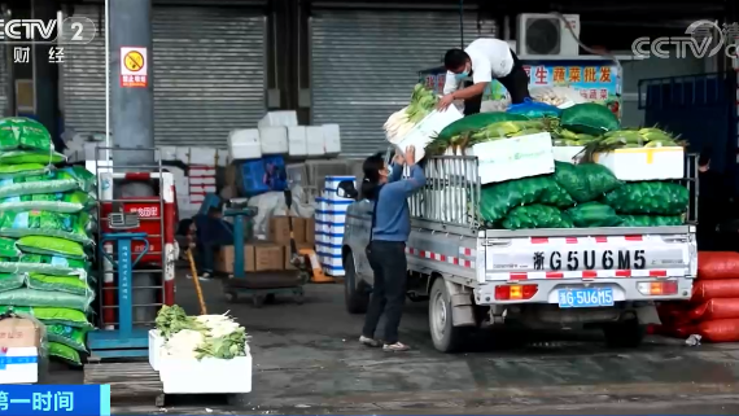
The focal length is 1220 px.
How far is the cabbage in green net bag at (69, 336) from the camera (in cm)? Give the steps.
Opposite edges: (46, 330), (86, 341)
Real size ≈ 36.8 cm
Size in pixels = √((86 − 46)² + (341 − 330)²) = 41 px
Distance = focal length × real size ÷ size in pixels = 1220 × 36.8 ÷ 41 = 1095.0 cm
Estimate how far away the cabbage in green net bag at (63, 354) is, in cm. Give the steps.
Opposite edges: (47, 346), (82, 362)
Real size ≈ 34.8 cm
Size in pixels = √((82 − 47)² + (362 − 346)²) = 38 px
Distance = focal length × real size ÷ size in pixels = 1220 × 34.8 ÷ 38 = 1117.3 cm
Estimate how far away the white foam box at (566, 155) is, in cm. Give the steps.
Opposite edges: (552, 154), (583, 154)
Real size ≈ 28.8 cm
Size in pixels = 583 − 552 = 31 px
Distance = focal length × real size ÷ size in pixels = 1220 × 28.8 ÷ 31 = 1133.4 cm
